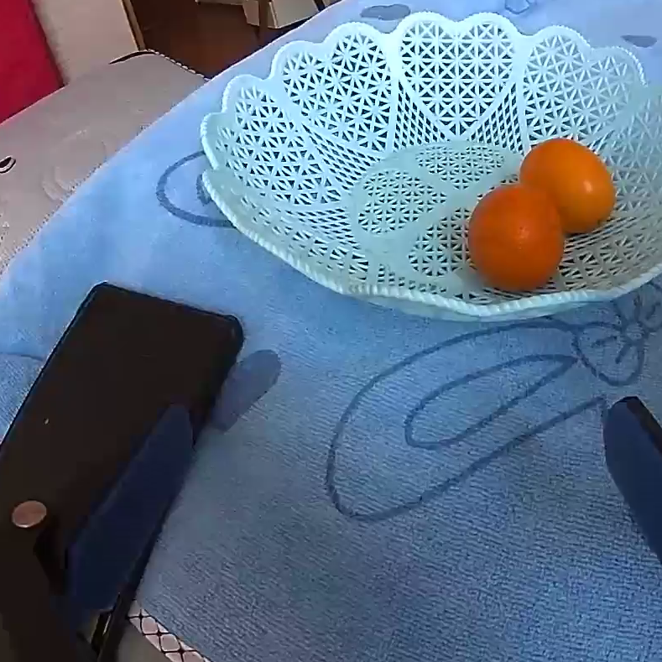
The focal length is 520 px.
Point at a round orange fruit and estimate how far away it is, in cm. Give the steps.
Position in the image: (564, 169)
Endpoints: (538, 145), (605, 219)
Apparent span = √((605 - 538)² + (219 - 145)²) = 100 px
Real span ≈ 4.2 cm
Distance from the camera = focal length × real span / apparent span = 520 × 4.2 / 100 = 21.8 cm
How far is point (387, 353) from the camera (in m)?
0.183
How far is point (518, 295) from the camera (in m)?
0.192
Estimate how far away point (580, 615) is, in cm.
10.9
